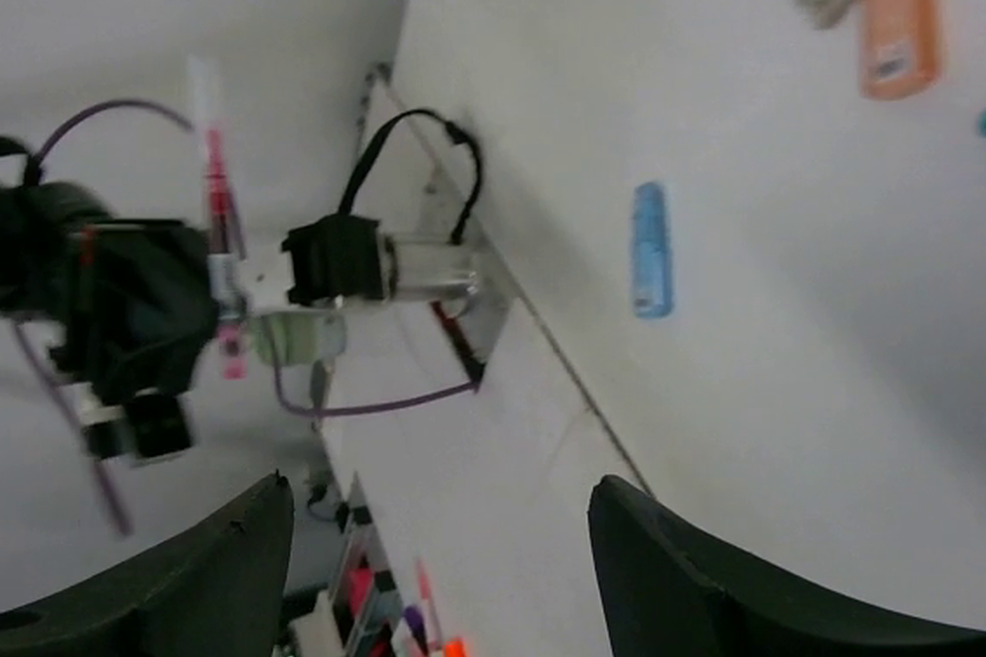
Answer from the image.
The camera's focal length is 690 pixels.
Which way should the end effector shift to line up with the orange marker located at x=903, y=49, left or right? Right
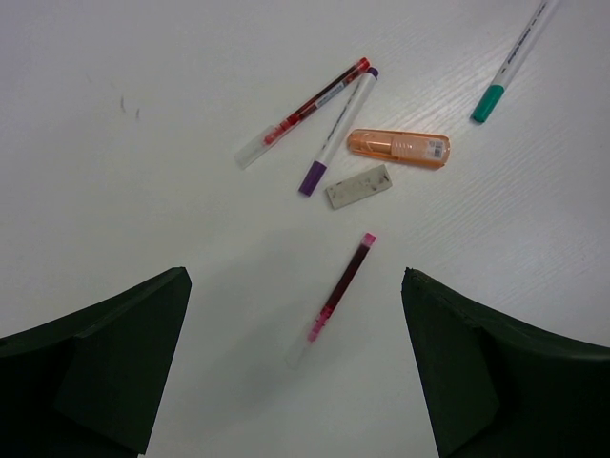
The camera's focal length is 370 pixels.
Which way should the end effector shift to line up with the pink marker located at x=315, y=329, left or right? Right
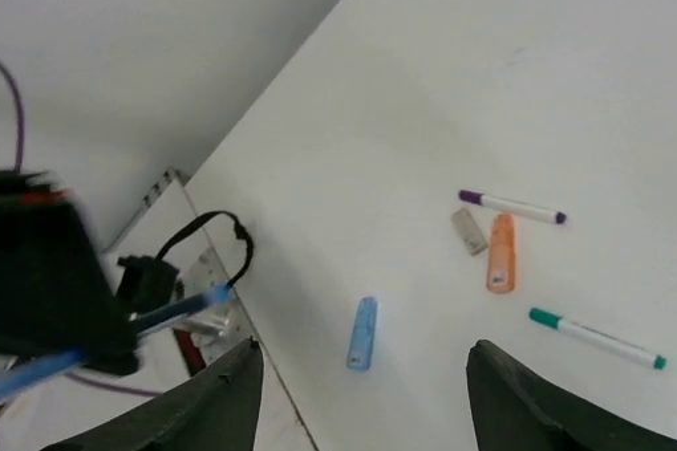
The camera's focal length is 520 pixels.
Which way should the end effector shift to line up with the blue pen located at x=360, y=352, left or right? Left
